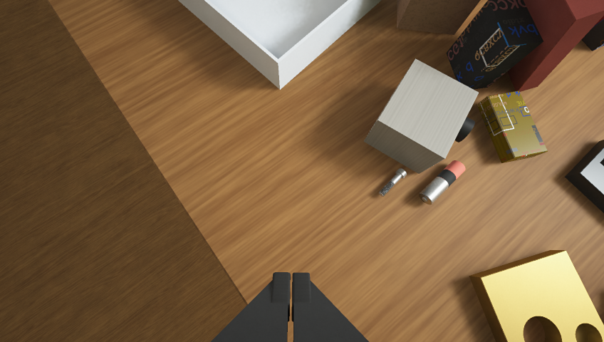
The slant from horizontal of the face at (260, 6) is 0°.
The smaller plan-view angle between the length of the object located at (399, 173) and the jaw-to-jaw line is 45°.
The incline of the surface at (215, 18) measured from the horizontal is 90°.
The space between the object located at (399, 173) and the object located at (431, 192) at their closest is 2.0 centimeters.
